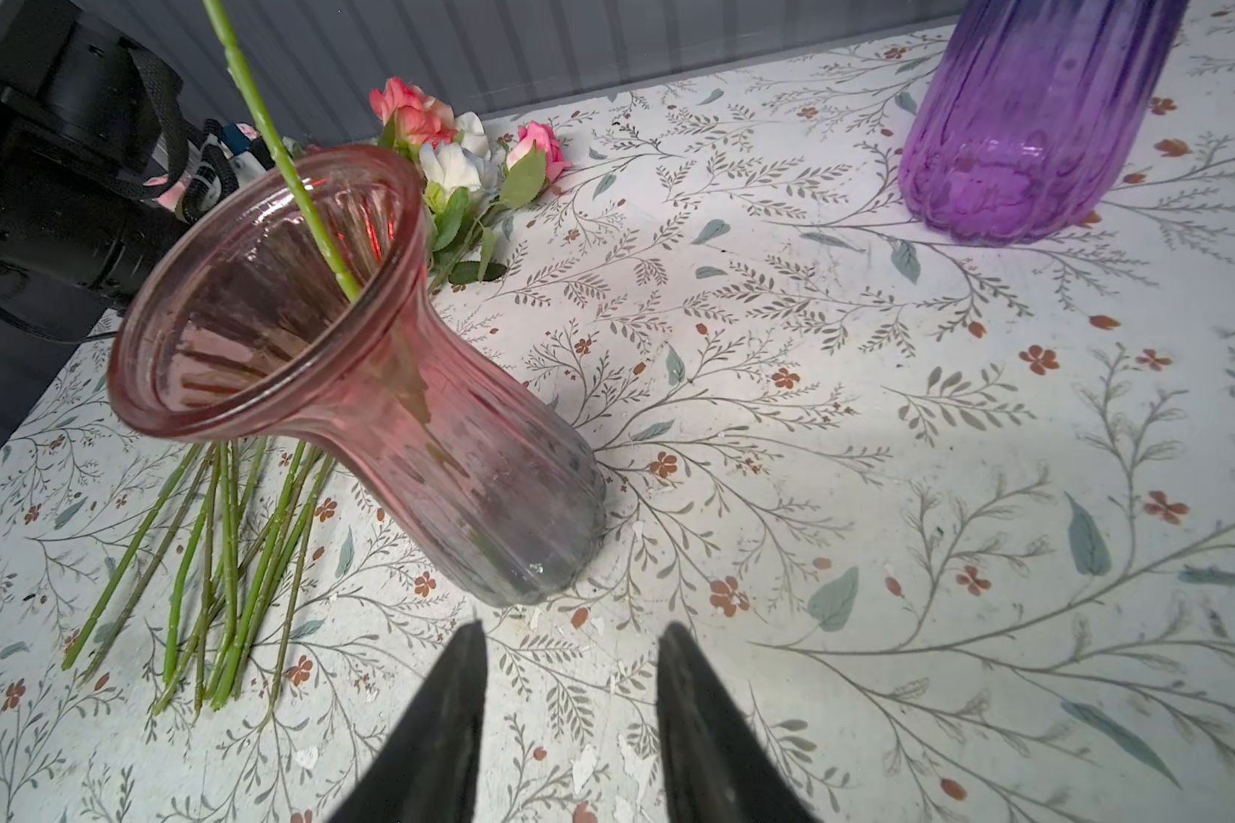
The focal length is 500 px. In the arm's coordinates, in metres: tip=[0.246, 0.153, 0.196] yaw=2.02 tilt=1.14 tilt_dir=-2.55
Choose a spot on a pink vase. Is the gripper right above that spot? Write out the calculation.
Pink vase: at (243, 351)
Spot straight below the gripper: (682, 721)
Offset right in the image: about -0.110 m
Offset up in the image: about 0.090 m
Image right, in the arm's axes = (cos(yaw), sin(yaw)) = (cos(2.02), sin(2.02)) = (-0.434, 0.901)
Image up, in the arm's axes = (-sin(yaw), cos(yaw)) = (-0.901, -0.434)
Move = offset right * image right + offset up * image up = -0.110 * (-0.434, 0.901) + 0.090 * (-0.901, -0.434) = (-0.033, -0.138) m
New position = tip + move = (0.246, 0.153) + (-0.033, -0.138) = (0.213, 0.015) m
Length of the move = sqrt((-0.033)^2 + (-0.138)^2) = 0.142 m
Lined up (within 0.02 m)? 0.142 >= 0.02, so no
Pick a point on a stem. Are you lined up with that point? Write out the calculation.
Stem: at (105, 598)
Spot straight below the gripper: (682, 721)
Offset right in the image: about -0.399 m
Offset up in the image: about 0.078 m
Image right, in the arm's axes = (cos(yaw), sin(yaw)) = (cos(2.02), sin(2.02)) = (-0.434, 0.901)
Image up, in the arm's axes = (-sin(yaw), cos(yaw)) = (-0.901, -0.434)
Move = offset right * image right + offset up * image up = -0.399 * (-0.434, 0.901) + 0.078 * (-0.901, -0.434) = (0.103, -0.393) m
New position = tip + move = (0.246, 0.153) + (0.103, -0.393) = (0.349, -0.240) m
Length of the move = sqrt(0.103^2 + (-0.393)^2) = 0.406 m
Lined up (within 0.02 m)? 0.406 >= 0.02, so no
